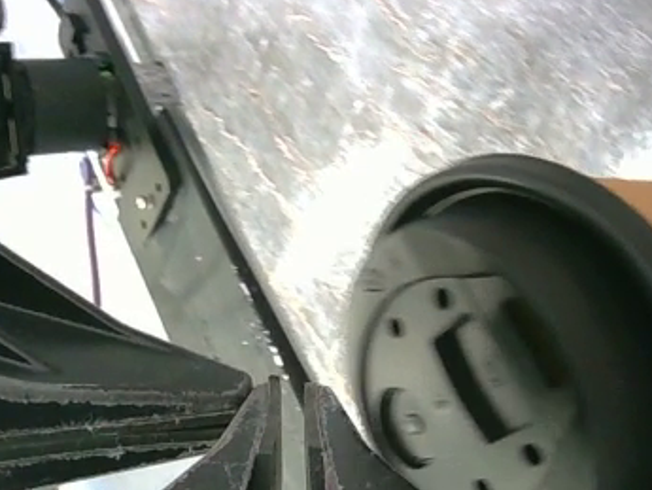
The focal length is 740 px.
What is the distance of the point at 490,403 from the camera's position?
0.14 meters

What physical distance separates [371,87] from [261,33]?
3.40 inches

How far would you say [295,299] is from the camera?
0.38 m

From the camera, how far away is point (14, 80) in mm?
456

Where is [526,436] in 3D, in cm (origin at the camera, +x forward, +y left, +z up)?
(13.0, -3.6, -3.4)

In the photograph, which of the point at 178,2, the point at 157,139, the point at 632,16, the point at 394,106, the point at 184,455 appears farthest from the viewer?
the point at 157,139

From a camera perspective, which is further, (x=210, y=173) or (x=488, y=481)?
(x=210, y=173)

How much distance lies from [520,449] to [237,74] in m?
0.30

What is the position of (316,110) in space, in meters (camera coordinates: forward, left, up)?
(0.344, 0.005, 0.061)

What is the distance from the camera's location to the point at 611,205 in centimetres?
12.9

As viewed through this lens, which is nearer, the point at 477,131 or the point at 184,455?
the point at 184,455

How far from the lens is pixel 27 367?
0.403ft

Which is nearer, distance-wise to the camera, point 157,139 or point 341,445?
point 341,445

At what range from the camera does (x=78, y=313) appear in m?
0.14

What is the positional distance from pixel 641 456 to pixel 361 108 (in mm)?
222

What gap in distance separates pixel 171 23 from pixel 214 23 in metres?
0.05

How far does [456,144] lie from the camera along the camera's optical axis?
27.9 cm

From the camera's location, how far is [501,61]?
0.26 meters

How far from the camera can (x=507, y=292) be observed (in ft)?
0.42

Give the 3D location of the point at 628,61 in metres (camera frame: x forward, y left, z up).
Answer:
(0.221, -0.088, 0.053)

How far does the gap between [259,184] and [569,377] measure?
0.29 metres

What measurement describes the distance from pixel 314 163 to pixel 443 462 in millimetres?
220

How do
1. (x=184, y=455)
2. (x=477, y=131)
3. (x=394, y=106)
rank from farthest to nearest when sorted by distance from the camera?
1. (x=394, y=106)
2. (x=477, y=131)
3. (x=184, y=455)
